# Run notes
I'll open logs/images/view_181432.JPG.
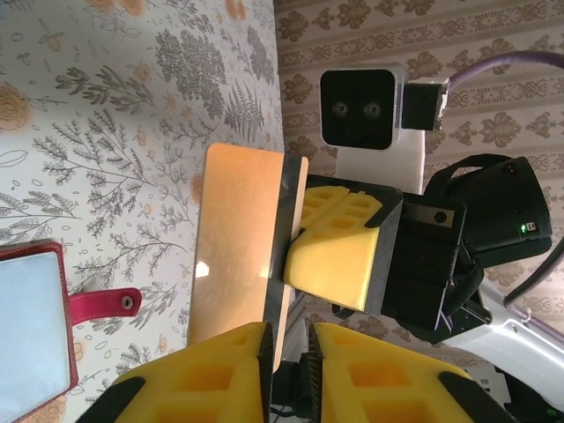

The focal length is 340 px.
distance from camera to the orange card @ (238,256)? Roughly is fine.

around 104mm

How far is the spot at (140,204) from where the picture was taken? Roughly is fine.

around 318mm

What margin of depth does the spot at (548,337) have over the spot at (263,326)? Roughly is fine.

around 230mm

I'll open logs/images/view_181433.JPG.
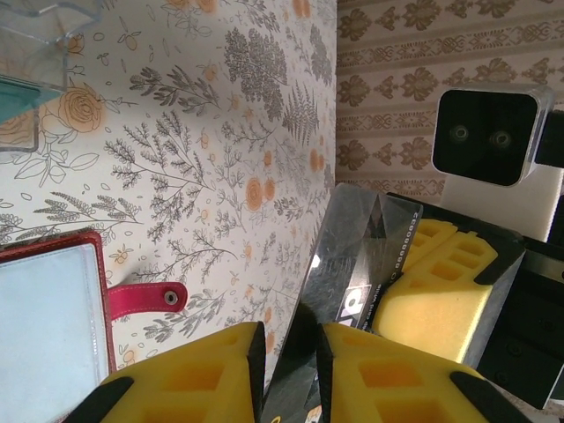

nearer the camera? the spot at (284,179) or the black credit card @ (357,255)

the black credit card @ (357,255)

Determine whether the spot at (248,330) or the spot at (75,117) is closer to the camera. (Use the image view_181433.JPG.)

the spot at (248,330)

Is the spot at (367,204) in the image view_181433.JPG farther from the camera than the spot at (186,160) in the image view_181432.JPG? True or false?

false

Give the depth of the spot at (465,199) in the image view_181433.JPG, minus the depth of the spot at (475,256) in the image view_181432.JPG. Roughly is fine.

-72mm

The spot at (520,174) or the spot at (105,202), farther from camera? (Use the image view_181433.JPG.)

the spot at (105,202)

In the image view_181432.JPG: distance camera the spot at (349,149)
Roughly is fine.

around 201mm

